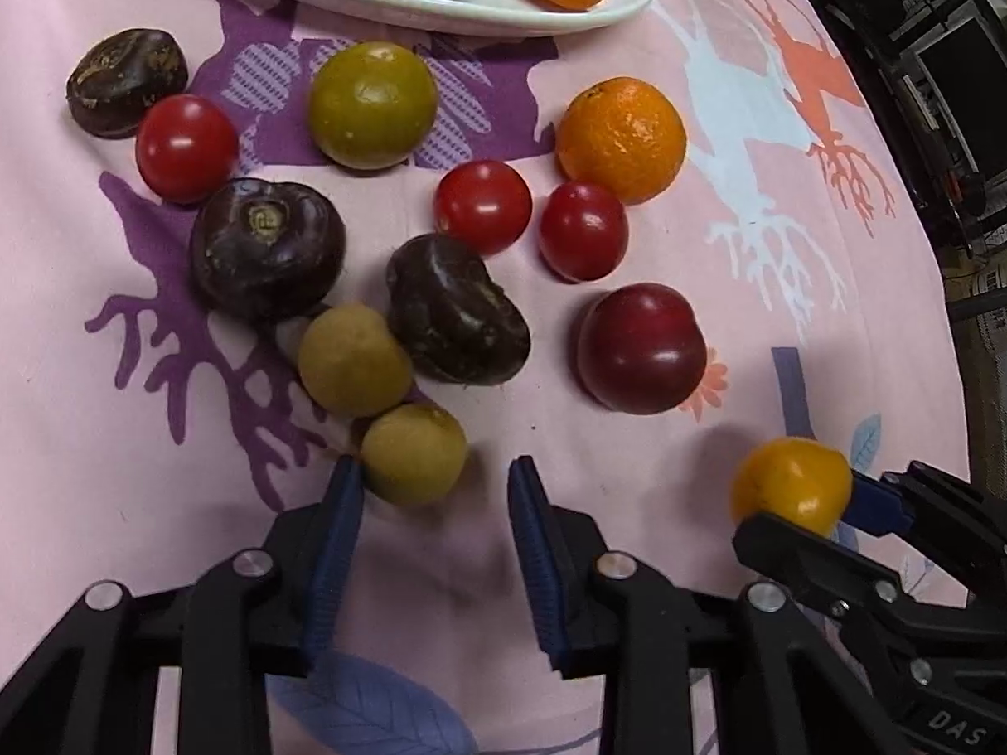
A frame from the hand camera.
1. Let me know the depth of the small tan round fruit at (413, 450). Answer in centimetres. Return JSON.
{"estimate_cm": 11.7}
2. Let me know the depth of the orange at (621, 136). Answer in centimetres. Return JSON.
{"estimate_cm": 14.5}
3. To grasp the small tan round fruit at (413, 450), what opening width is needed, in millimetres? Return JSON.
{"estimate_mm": 26}
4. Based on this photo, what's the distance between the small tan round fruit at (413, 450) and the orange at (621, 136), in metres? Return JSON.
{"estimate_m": 0.114}
